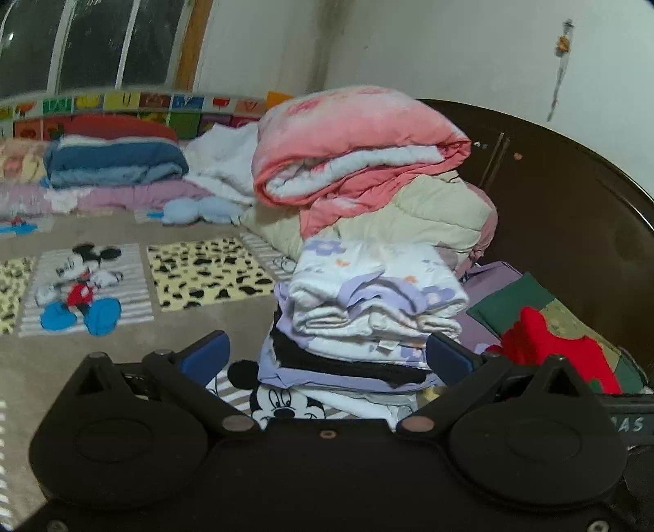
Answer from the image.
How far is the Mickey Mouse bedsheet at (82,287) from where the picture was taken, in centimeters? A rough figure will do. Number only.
50

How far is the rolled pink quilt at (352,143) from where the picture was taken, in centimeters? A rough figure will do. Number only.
70

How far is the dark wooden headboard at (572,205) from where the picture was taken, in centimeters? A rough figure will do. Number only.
62

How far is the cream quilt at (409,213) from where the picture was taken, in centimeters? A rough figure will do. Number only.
71

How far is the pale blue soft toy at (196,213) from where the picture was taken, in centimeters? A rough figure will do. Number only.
87

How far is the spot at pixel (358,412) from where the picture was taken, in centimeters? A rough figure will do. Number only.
40

